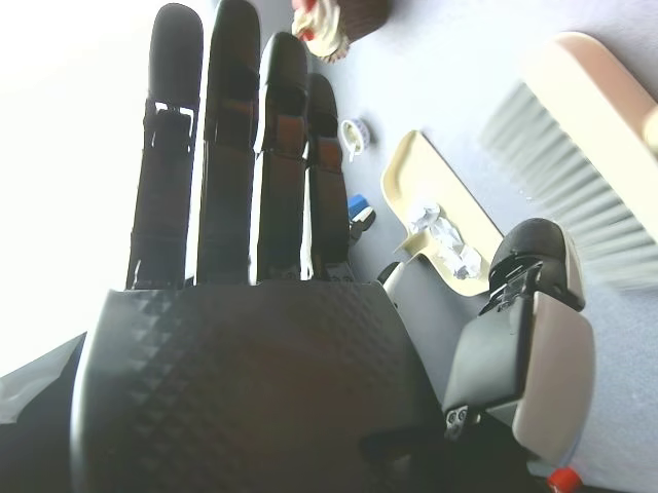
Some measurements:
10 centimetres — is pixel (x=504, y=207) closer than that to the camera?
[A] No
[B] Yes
[A]
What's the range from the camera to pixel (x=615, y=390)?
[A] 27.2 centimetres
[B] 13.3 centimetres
[A]
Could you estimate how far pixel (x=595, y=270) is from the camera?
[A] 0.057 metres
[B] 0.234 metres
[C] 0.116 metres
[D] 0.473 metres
[B]
